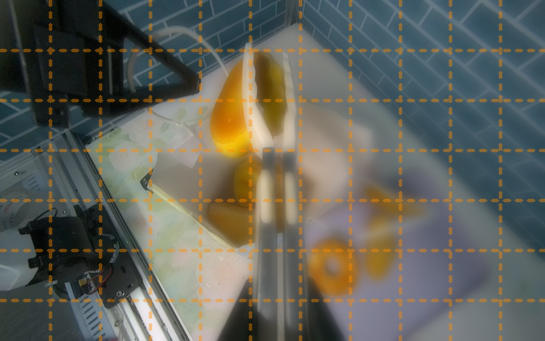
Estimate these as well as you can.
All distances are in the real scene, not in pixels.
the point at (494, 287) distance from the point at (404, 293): 8.8 in
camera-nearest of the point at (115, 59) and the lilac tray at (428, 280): The point at (115, 59)
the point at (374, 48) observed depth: 19.8 in
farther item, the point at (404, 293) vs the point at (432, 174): The point at (432, 174)
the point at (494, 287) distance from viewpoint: 17.3 in
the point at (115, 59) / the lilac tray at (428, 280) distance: 23.9 in
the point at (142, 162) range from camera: 18.6 in
